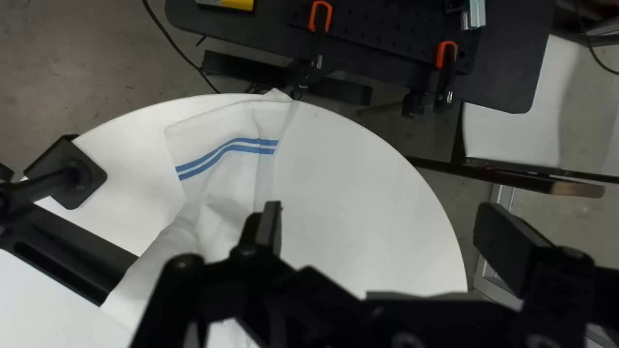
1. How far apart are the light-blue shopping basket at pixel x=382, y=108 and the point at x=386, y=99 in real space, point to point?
No light-blue shopping basket in view, so I can't say.
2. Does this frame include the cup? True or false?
False
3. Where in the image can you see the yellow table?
I can't see the yellow table here.
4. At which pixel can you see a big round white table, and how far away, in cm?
x=362, y=193, 63.4 cm
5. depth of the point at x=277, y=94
About 60.3 cm
